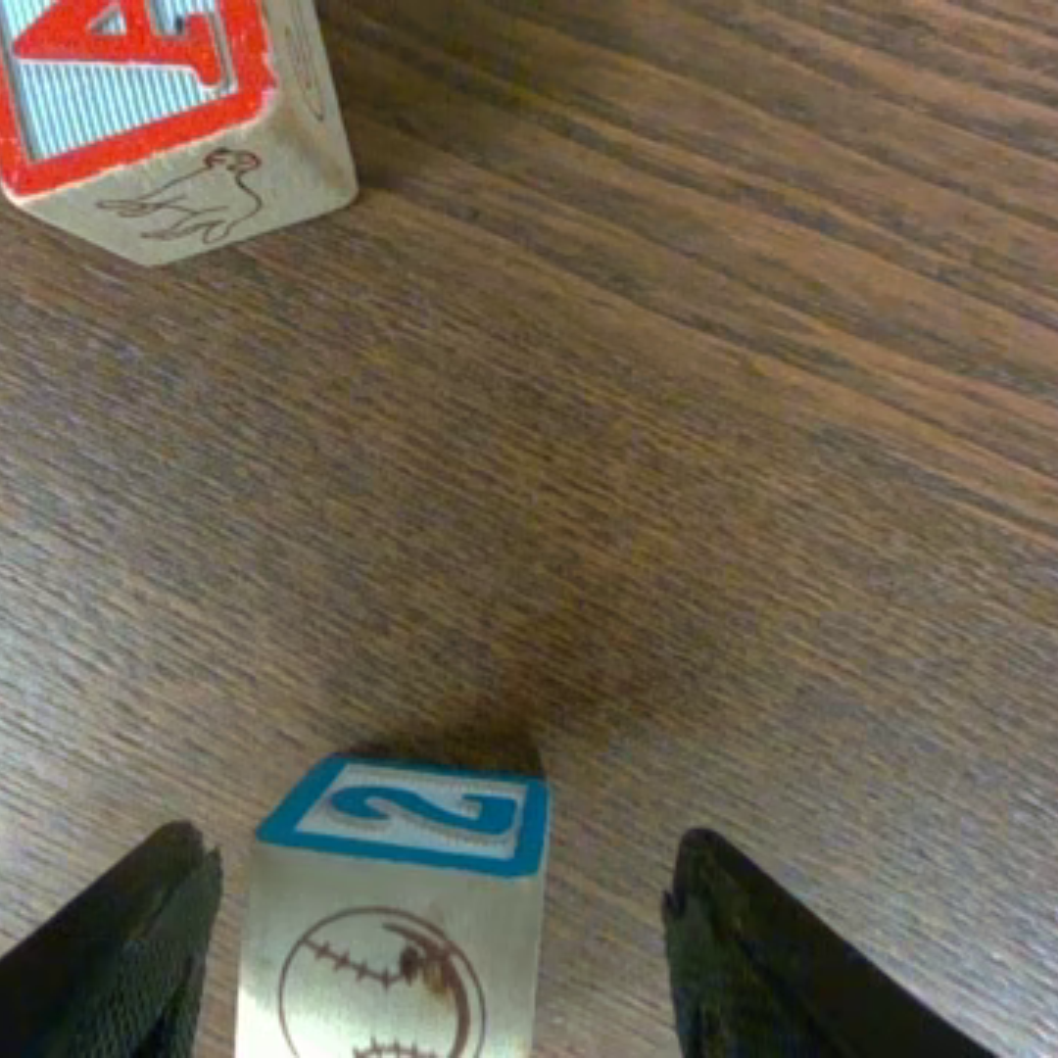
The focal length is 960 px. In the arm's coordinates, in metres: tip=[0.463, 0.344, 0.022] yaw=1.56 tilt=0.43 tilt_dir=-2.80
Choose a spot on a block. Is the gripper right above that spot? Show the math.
Block: at (401, 847)
Going straight down, the gripper lands at: (433, 875)
Offset right in the picture: about -0.003 m
Offset up in the picture: about 0.003 m
Picture right, in the arm's axes = (cos(yaw), sin(yaw)) = (cos(1.56), sin(1.56)) = (0.011, 1.000)
Picture up, in the arm's axes = (-sin(yaw), cos(yaw)) = (-1.000, 0.011)
Move = offset right * picture right + offset up * picture up = -0.003 * (0.011, 1.000) + 0.003 * (-1.000, 0.011) = (-0.003, -0.003) m
Goal = tip + move = (0.463, 0.344) + (-0.003, -0.003) = (0.460, 0.341) m
Length of the move = sqrt((-0.003)^2 + (-0.003)^2) = 0.004 m
Lined up (within 0.02 m)? 0.004 < 0.02, so yes
